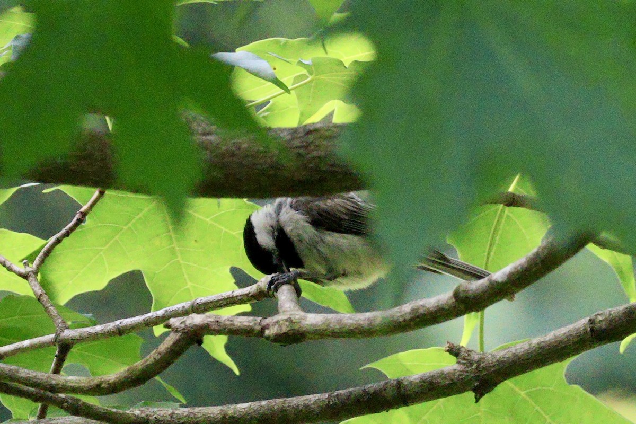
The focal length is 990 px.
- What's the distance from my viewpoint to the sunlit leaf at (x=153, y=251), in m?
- 0.460 m
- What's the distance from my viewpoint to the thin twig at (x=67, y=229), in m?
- 0.411 m
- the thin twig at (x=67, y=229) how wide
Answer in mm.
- 4 mm
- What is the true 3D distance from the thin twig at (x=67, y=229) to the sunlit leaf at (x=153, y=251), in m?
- 0.058 m
